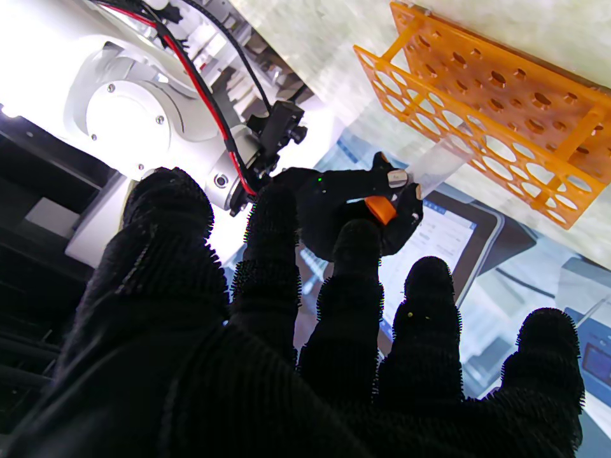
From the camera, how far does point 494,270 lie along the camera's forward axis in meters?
0.661

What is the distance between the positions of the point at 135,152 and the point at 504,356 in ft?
1.990

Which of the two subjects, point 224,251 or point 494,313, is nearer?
point 494,313

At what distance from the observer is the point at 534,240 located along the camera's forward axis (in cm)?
64.5

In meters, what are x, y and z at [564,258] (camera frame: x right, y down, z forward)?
(0.466, 0.053, 0.591)

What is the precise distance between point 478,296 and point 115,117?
64.4 centimetres

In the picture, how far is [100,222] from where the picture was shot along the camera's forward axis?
3801 millimetres

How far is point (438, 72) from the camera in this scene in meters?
0.308

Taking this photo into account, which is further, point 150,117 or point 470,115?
point 150,117

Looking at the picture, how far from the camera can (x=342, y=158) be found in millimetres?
1118

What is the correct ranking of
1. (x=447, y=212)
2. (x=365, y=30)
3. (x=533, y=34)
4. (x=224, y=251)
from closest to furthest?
(x=533, y=34)
(x=365, y=30)
(x=447, y=212)
(x=224, y=251)

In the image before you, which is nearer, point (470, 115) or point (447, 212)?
point (470, 115)

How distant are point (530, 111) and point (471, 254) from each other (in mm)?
513

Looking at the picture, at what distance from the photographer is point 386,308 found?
2.478ft

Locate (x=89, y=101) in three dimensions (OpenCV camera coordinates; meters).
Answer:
(-0.173, -0.103, 0.291)

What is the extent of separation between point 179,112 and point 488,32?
236mm

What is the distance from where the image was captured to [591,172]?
0.831 feet

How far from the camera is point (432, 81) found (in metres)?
0.329

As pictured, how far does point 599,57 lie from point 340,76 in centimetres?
48.8

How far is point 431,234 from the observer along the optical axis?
0.805 m

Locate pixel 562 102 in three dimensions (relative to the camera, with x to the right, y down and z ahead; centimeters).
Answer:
(17.4, -8.5, 22.1)

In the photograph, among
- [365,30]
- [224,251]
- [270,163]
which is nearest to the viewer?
[270,163]

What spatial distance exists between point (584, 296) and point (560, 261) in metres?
0.076
